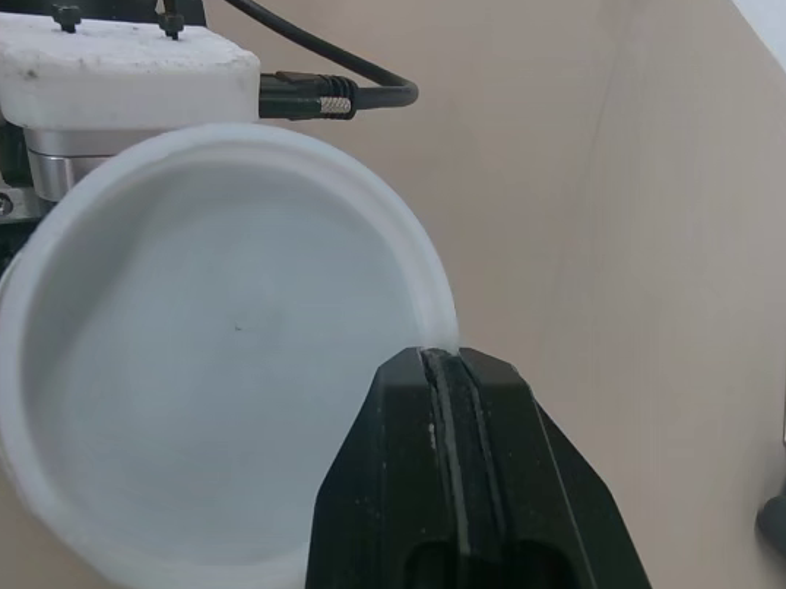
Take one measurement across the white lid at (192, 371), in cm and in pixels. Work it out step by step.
Physical size ≈ 7.3 cm
Endpoints: (77, 550), (336, 150)
Size in the image = √((336 - 77)² + (550 - 150)²) = 477 px
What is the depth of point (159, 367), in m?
0.099
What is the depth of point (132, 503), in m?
0.089
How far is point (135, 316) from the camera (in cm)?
9.7
